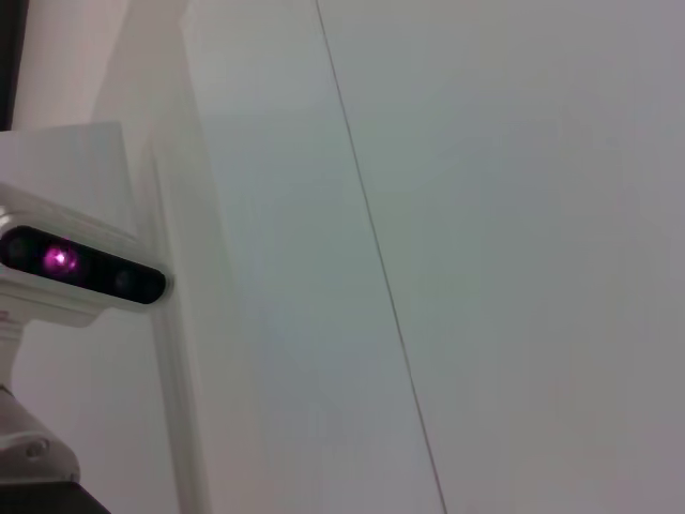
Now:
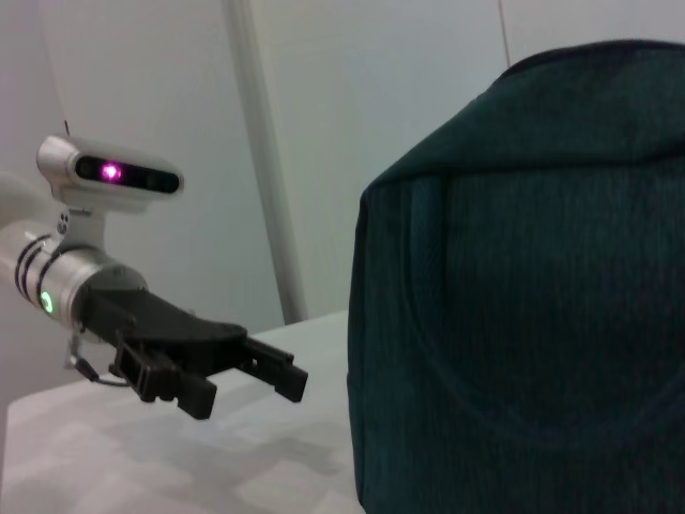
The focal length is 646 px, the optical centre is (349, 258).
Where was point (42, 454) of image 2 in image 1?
out of view
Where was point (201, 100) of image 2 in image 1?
[120, 430]
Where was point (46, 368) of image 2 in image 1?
out of view
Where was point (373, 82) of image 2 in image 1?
[292, 433]
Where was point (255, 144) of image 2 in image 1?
[179, 476]
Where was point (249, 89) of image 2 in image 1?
[176, 414]
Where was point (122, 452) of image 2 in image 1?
out of view
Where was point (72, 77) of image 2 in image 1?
out of view
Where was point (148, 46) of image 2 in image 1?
[66, 377]
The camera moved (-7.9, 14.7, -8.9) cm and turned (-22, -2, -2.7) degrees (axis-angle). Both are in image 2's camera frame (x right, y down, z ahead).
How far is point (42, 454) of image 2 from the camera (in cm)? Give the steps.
Match in image 1: out of view, so can't triangulate
Depth by eye ≈ 52.5 cm
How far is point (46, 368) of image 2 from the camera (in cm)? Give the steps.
Match in image 1: out of view, so can't triangulate
Depth by eye ≈ 138.0 cm
